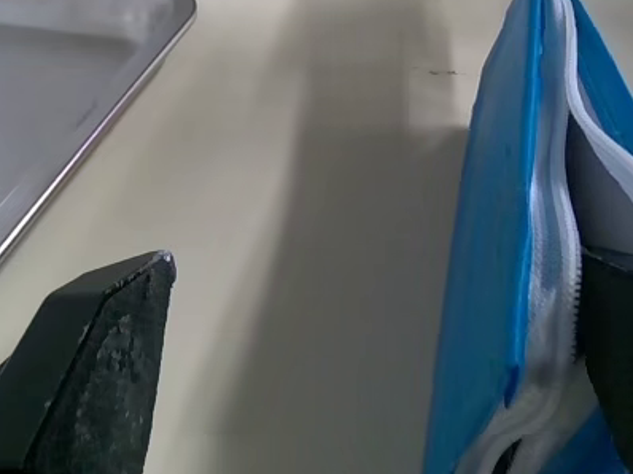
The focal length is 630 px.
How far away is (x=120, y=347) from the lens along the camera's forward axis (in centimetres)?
7.9

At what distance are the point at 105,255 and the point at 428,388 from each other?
0.348ft

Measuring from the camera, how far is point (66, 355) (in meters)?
0.067

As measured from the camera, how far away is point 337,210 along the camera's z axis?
0.210 m

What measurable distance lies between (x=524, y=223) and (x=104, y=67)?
241mm

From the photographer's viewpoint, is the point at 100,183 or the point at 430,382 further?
the point at 100,183

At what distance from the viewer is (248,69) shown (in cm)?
28.0

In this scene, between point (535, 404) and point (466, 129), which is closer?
point (535, 404)

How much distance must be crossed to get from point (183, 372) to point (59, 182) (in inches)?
3.33

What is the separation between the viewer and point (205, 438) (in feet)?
0.496

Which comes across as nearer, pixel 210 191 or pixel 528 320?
pixel 528 320

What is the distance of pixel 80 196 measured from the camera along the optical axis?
21.6 cm

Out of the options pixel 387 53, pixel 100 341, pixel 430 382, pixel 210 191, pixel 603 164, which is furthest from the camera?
pixel 387 53

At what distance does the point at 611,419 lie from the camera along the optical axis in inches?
3.43

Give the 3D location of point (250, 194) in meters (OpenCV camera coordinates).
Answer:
(-0.023, -0.015, 0.217)

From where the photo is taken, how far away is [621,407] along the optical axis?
0.085 metres

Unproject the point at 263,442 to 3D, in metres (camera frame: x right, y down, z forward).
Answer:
(-0.013, 0.049, 0.150)

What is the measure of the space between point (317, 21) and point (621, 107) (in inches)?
8.91

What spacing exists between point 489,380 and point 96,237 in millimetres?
152

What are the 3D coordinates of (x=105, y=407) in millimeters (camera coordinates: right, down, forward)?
(-25, 20, 74)

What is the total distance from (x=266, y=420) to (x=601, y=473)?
0.081 m

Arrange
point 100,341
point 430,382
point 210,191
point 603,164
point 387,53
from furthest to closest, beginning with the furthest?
point 387,53 > point 210,191 > point 430,382 > point 603,164 > point 100,341

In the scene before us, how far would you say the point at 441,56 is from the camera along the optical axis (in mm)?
291
